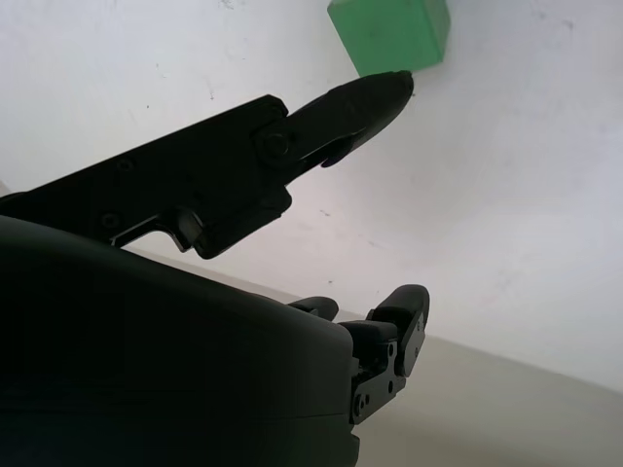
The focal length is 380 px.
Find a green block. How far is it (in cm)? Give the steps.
Pixel: (385, 34)
Opposite edges: (341, 37), (446, 37)
Size in the image = 446 − 341 = 105 px
Physical size ≈ 5.9 cm
Depth = focal length × physical size ÷ size in the image = 380 × 5.9 ÷ 105 = 21.4 cm
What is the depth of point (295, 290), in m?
0.647
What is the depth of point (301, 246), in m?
0.518
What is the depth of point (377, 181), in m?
0.369
